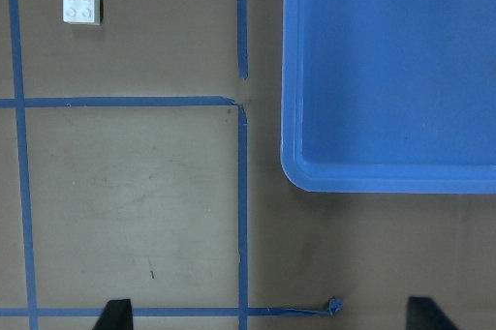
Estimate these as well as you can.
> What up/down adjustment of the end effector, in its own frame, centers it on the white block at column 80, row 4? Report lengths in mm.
up: 163
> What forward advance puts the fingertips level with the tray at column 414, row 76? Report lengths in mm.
329
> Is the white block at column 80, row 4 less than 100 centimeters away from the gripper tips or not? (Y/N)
Y
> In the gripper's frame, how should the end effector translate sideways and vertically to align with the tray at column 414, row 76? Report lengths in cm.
right: 17.3; up: 9.0
